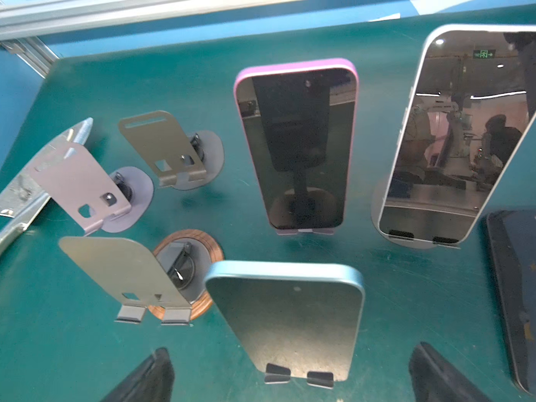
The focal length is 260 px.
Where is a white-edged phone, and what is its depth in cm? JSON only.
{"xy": [475, 131], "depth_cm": 16.5}
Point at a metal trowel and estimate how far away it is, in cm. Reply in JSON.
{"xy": [16, 200], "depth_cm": 33.2}
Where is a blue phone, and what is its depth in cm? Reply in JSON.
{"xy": [287, 319], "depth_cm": 13.3}
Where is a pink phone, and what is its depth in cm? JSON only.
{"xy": [296, 147], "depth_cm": 17.7}
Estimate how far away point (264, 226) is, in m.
0.293
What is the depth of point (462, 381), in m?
0.072
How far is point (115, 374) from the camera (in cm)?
25.9
